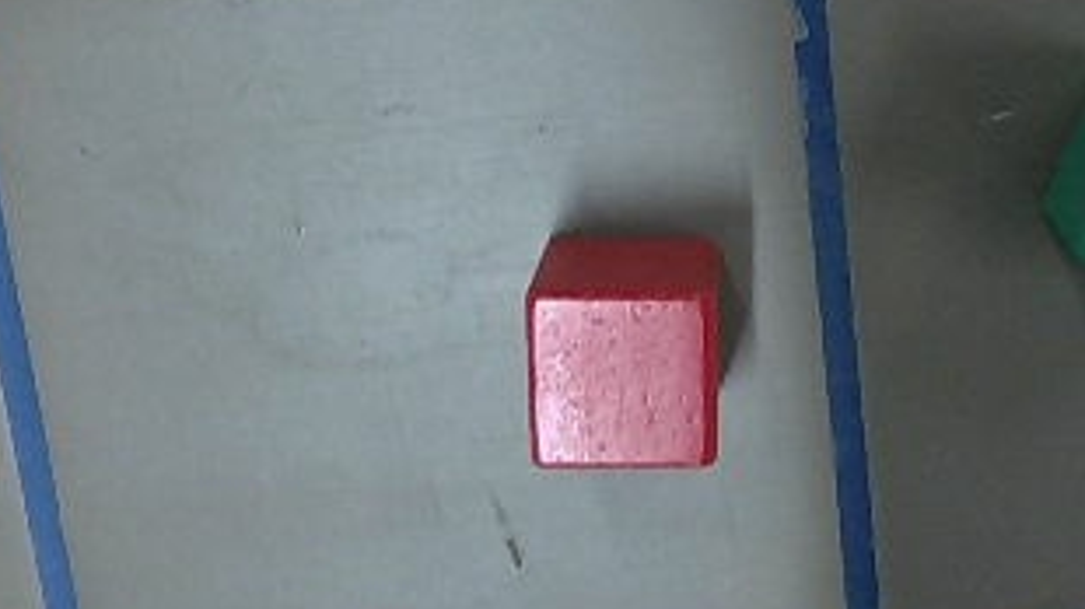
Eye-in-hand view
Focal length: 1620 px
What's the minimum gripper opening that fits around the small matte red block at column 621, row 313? Probably around 4.9 cm.
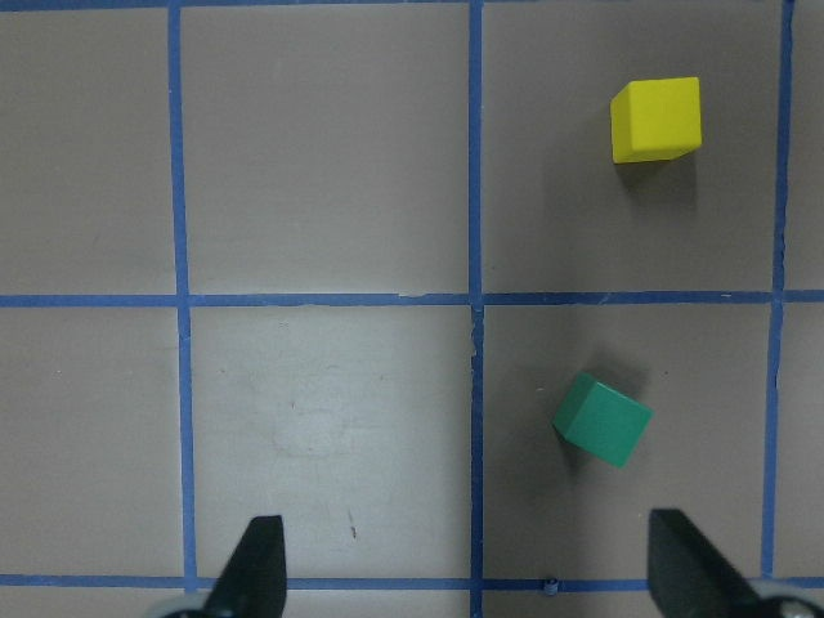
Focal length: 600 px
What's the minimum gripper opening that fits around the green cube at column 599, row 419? Probably around 6.2 cm.
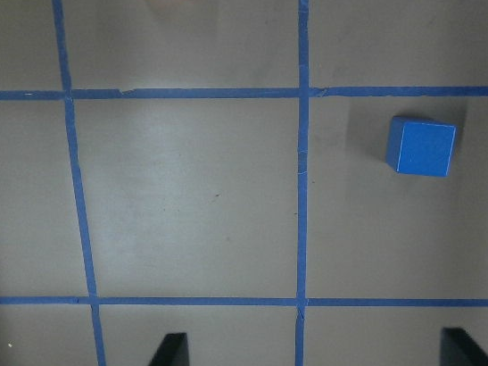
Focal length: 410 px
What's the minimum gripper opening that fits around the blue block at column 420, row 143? Probably around 6.1 cm.
